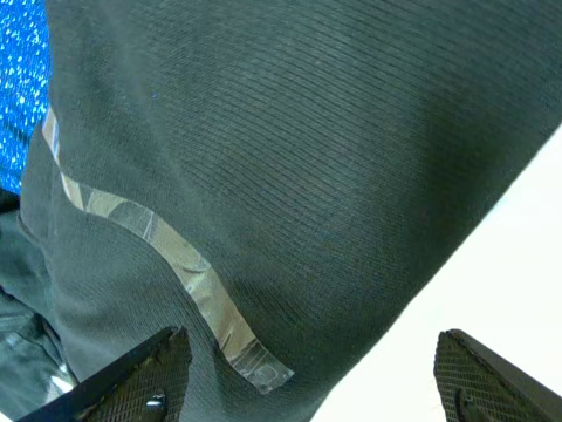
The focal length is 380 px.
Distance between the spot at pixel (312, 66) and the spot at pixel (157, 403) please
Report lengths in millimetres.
87 millimetres

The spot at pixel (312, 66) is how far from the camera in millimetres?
99 millimetres

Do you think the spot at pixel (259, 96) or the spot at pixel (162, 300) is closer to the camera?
the spot at pixel (259, 96)

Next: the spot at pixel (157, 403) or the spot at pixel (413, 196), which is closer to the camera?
the spot at pixel (157, 403)

